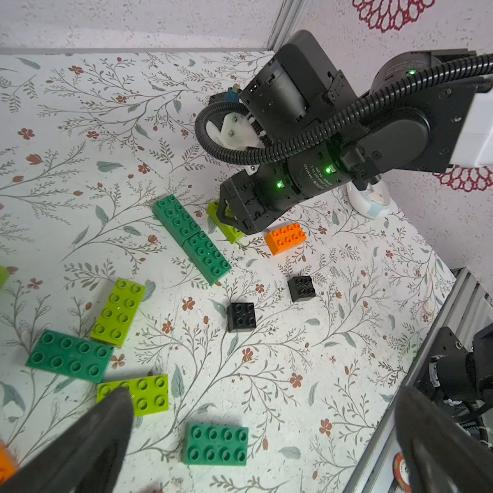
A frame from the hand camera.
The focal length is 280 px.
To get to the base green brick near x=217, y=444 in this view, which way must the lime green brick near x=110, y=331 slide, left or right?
right

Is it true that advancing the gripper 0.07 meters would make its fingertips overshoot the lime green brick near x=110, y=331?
No.

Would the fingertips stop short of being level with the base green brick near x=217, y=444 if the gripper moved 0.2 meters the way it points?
No.

